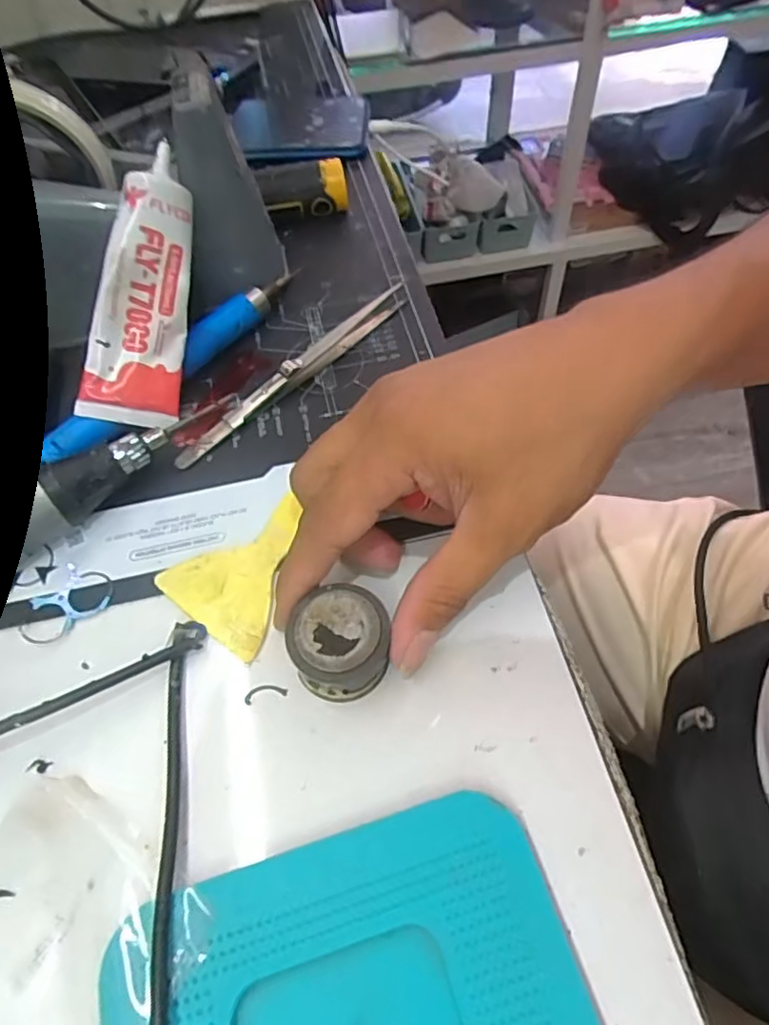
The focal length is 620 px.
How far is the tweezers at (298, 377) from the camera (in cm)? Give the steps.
Opposite edges: (174, 463), (406, 292)
Real size across the view: about 14.9 cm
Size in the image = sqrt((406 - 174)^2 + (463 - 292)^2) = 288 px
Distance from the camera = focal length * real size / size in the image = 620 * 14.9 / 288 = 32.1 cm
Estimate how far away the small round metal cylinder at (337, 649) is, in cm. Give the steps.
Opposite edges: (337, 582), (337, 702)
Real size across the view: about 4.5 cm
Size in the image = 702 - 582 = 120 px
Distance from the camera = focal length * real size / size in the image = 620 * 4.5 / 120 = 23.2 cm
